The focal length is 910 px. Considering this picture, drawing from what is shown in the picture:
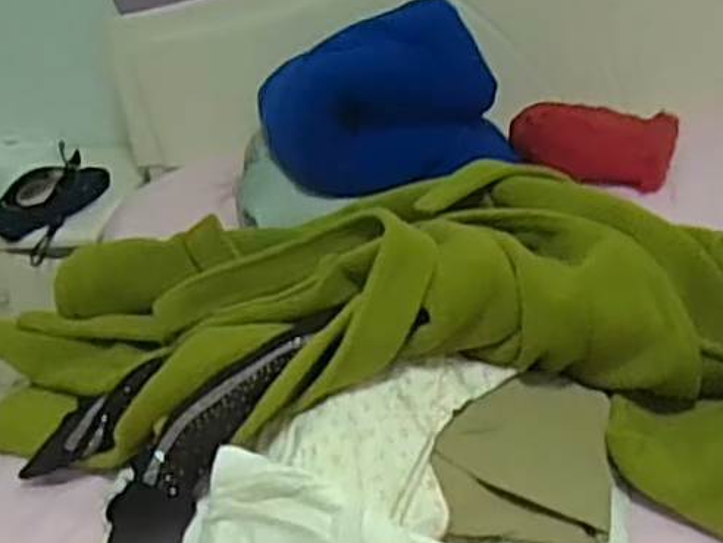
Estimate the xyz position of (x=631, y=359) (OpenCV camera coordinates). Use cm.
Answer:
(23.8, 7.8, 79.1)

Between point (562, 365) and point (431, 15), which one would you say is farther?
point (431, 15)

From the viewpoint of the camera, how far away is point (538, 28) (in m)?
1.723

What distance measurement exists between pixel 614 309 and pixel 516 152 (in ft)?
2.012

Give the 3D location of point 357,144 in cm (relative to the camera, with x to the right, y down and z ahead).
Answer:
(-0.5, -17.9, 128.3)

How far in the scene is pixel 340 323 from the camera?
0.733 m

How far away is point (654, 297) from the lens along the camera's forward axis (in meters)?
0.777

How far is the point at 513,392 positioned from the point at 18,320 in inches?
24.27

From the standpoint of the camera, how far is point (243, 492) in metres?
0.621

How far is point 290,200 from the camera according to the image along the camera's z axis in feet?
4.355

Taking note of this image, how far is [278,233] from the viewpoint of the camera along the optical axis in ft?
3.433

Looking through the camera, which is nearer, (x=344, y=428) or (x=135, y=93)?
(x=344, y=428)

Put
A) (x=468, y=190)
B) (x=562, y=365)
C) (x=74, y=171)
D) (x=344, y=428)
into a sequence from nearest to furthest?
1. (x=344, y=428)
2. (x=562, y=365)
3. (x=468, y=190)
4. (x=74, y=171)

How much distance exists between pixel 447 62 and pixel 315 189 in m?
0.259

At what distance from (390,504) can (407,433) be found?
2.48 inches

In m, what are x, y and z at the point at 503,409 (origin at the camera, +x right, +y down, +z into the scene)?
(0.123, 0.120, 0.783)

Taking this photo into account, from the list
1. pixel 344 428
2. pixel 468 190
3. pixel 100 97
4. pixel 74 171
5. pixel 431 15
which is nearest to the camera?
pixel 344 428

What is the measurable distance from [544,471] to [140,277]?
0.604m

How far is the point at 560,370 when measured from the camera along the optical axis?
0.813 metres

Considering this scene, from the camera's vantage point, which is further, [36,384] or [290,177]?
[290,177]

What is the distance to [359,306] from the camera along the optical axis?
2.405 ft

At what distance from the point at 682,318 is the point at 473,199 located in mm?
285

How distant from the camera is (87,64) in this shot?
5.921 ft
